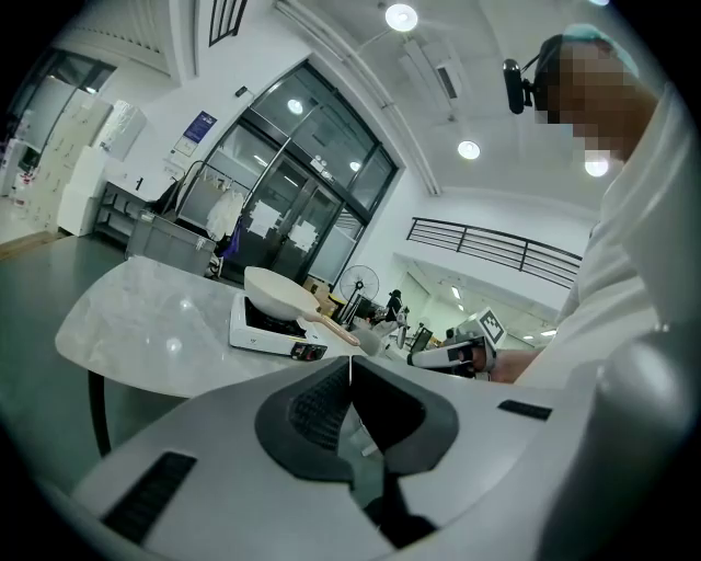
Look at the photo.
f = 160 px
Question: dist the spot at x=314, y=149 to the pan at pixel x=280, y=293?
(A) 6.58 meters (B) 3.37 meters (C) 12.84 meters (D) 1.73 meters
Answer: B

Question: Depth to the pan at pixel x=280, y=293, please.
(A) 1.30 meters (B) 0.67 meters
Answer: B

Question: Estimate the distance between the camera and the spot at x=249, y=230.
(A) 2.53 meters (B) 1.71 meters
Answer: A

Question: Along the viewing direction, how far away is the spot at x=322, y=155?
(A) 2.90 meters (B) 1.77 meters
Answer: A

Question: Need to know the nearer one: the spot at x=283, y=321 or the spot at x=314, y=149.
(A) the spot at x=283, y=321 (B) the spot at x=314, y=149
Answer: A

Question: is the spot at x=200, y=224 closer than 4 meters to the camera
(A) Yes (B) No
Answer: A

